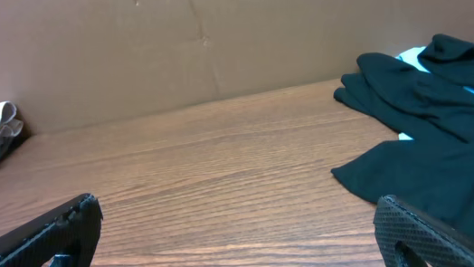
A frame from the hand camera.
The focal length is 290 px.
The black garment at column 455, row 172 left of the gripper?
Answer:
no
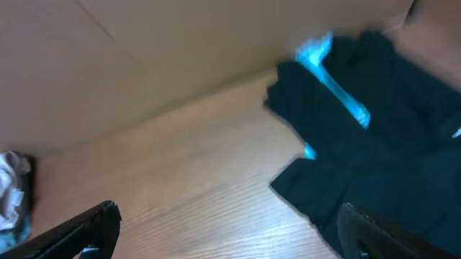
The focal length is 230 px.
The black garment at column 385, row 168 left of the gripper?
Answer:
no
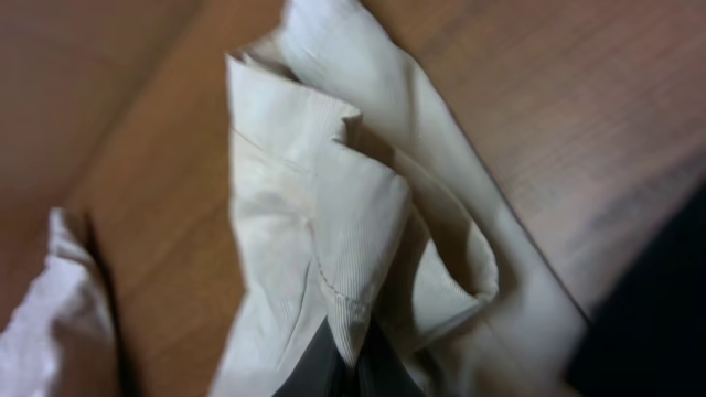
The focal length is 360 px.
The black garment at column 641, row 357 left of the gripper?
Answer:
no
